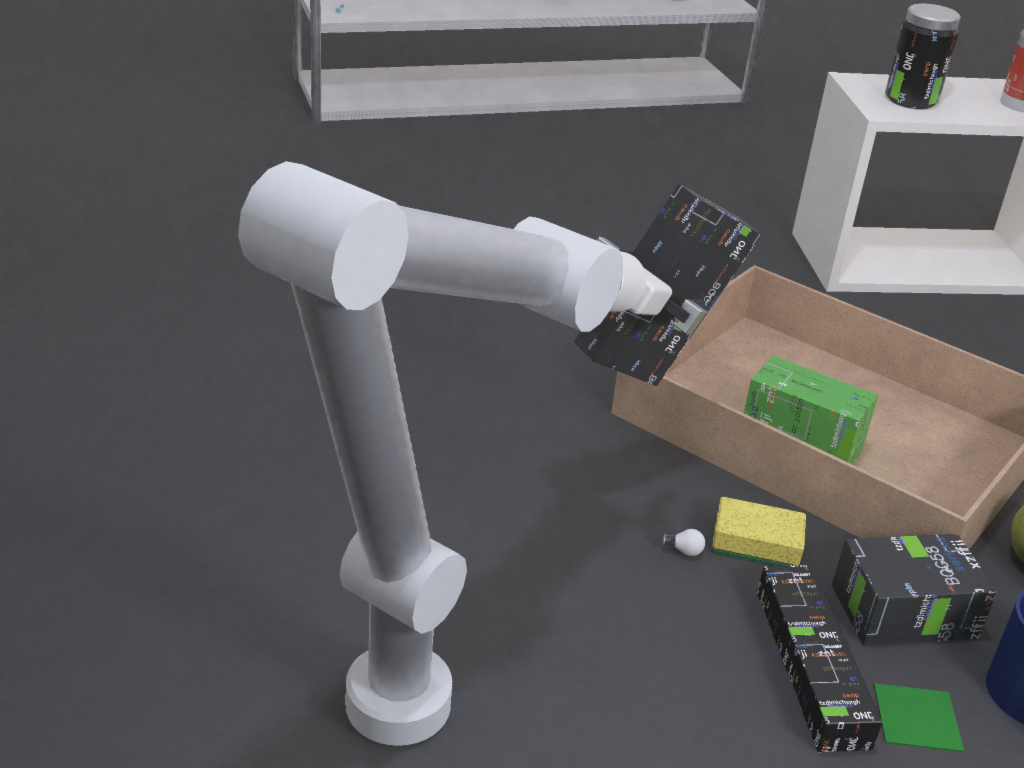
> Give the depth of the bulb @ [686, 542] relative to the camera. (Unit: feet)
4.1
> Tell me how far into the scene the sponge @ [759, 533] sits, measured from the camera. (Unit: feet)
4.1
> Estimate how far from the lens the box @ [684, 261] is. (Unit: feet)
3.9
